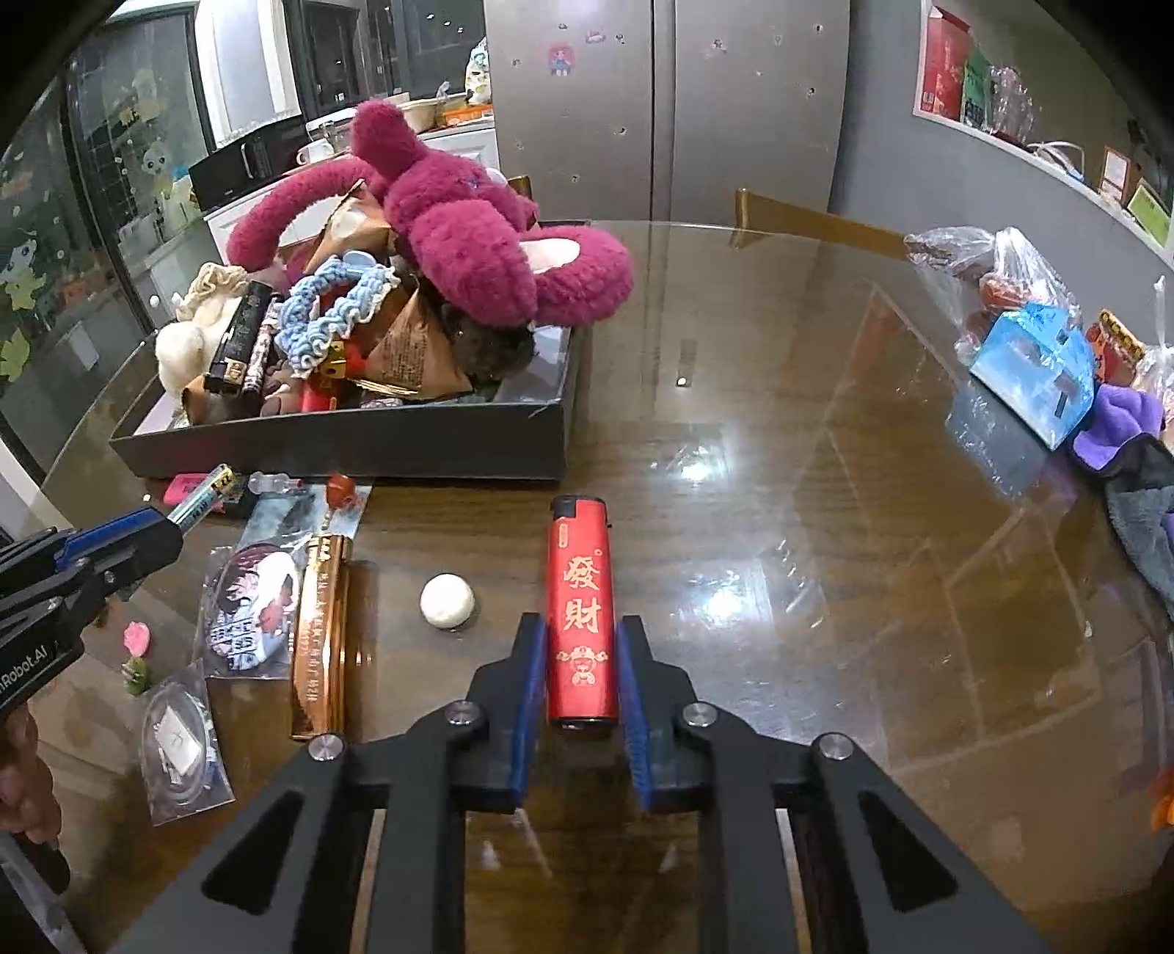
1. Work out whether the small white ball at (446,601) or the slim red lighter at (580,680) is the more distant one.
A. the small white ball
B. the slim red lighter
A
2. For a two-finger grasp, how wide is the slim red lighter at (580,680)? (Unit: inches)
0.7 in
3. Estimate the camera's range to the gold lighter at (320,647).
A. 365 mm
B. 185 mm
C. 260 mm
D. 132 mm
D
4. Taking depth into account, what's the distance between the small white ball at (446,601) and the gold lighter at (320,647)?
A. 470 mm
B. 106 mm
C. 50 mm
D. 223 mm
C
